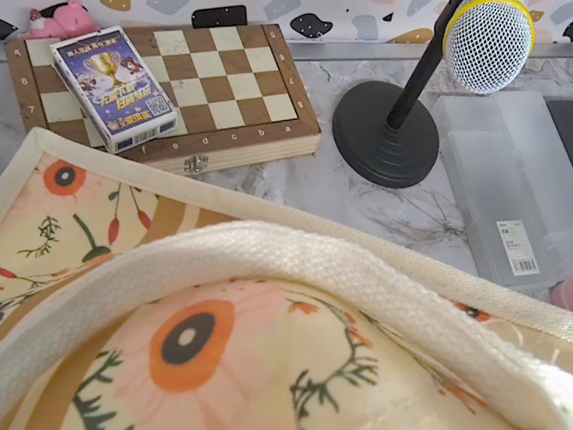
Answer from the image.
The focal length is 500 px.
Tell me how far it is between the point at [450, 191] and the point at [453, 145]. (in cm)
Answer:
4.5 centimetres
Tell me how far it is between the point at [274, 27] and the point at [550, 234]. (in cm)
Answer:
33.5 centimetres
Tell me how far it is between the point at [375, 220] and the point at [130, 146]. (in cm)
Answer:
22.5 centimetres
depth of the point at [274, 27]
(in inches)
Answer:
20.6 inches
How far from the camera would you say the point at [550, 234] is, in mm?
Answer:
503 millimetres
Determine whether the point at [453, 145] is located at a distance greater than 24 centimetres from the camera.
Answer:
yes
